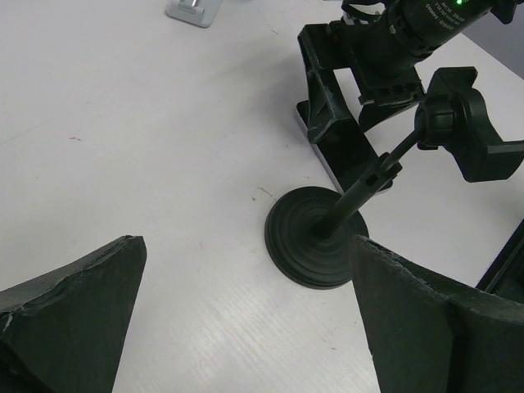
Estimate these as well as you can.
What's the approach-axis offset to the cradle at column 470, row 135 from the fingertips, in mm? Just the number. 59
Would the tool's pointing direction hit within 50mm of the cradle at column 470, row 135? no
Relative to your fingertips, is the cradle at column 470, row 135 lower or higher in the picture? higher
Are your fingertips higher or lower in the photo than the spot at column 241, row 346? higher
